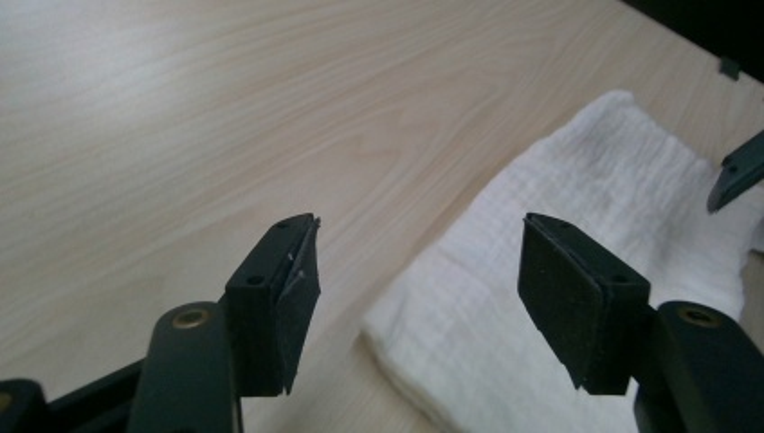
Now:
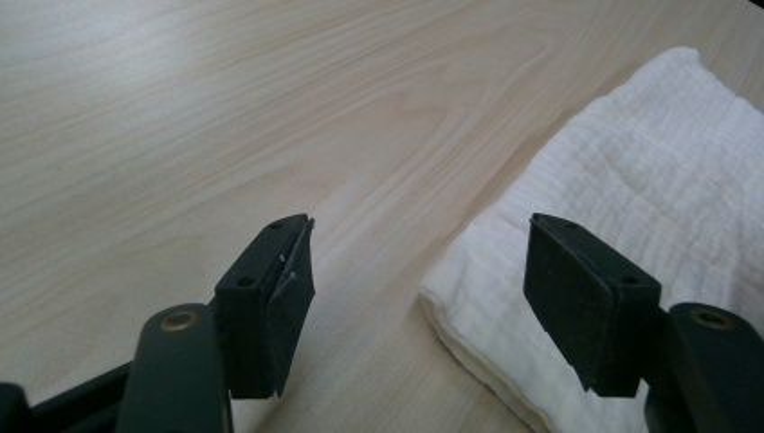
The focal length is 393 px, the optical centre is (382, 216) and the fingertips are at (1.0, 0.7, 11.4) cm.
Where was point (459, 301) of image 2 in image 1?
[395, 334]
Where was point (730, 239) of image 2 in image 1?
[654, 266]
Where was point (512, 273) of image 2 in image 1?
[448, 306]
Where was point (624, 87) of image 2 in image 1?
[565, 129]
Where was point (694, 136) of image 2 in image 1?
[629, 173]
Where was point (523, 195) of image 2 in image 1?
[462, 233]
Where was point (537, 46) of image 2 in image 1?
[489, 89]
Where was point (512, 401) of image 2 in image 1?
[444, 425]
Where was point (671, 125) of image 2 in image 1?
[607, 163]
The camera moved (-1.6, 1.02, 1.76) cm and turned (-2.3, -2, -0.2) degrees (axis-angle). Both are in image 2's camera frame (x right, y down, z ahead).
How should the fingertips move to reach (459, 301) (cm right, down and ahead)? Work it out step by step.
In image 1: (395, 334)
Lens distortion: small
Without the rotation = (395, 334) rotated by (2.3, 2, 0.2) degrees = (408, 317)
Disparity in x = 408 - 459 = -51 px
Pixels from centre = 408 - 382 = 26 px
Depth = (focal length * move right - pixels from centre * move ahead) / disparity = (393 * (-1.6) - 26 * 1.76) / (-51) = (-628.8 - 45.76) / (-51) = -674.56 / (-51) = 13.2 cm
Right of the camera = (x - centre x) * depth / focal length = (459 - 382) * 13.2 / 393 = 2.6 cm
Down from the camera = (y - centre y) * depth / focal length = (301 - 216) * 13.2 / 393 = 2.9 cm
From the fingertips = (right, down, depth) - fingertips = (2.6, 2.9, 13.2) - (1.0, 0.7, 11.4) = (1.6, 2.2, 1.8) cm
Between the fingers? no
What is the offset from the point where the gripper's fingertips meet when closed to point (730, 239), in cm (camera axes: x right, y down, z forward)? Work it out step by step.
In image 1: (654, 266)
Lens distortion: small
Without the rotation = (654, 266) rotated by (2.3, 2, 0.2) degrees = (673, 252)
Disparity in x = 673 - 730 = -57 px
Pixels from centre = 673 - 382 = 291 px
Depth = (focal length * move right - pixels from centre * move ahead) / disparity = (393 * (-1.6) - 291 * 1.76) / (-57) = (-628.8 - 512.16) / (-57) = -1140.96 / (-57) = 20.0 cm
Right of the camera ~ 18.0 cm
Down from the camera ~ 1.1 cm
From the fingertips = (right, down, depth) - fingertips = (18.0, 1.1, 20.0) - (1.0, 0.7, 11.4) = (17.0, 0.4, 8.6) cm
Between the fingers? no
